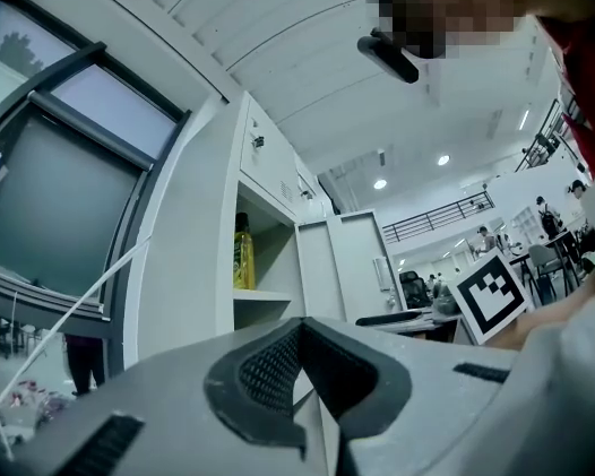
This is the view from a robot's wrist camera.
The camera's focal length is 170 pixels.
Is the bottle at pixel (x=242, y=256) further away from the camera than the spot at (x=385, y=109)?
[A] No
[B] Yes
A
depth from camera for the spot at (x=396, y=171)
[A] 2.8 meters
[B] 5.1 meters
B
What's the depth of the spot at (x=439, y=146) in this frame?
[A] 2.0 meters
[B] 5.8 meters
[C] 2.9 meters
[D] 4.1 meters
D
How far apart, point to point, are the spot at (x=385, y=109) and the bottle at pixel (x=242, y=256)?
[A] 21.0 meters
[B] 2.2 meters
[C] 10.0 meters
[D] 4.7 meters
B
ok so the spot at (x=352, y=345) and the spot at (x=309, y=129), which one is further away from the camera in this shot
[A] the spot at (x=309, y=129)
[B] the spot at (x=352, y=345)
A
Okay, the spot at (x=355, y=110) versus the spot at (x=401, y=241): which one's closer to the camera?
[A] the spot at (x=355, y=110)
[B] the spot at (x=401, y=241)
A
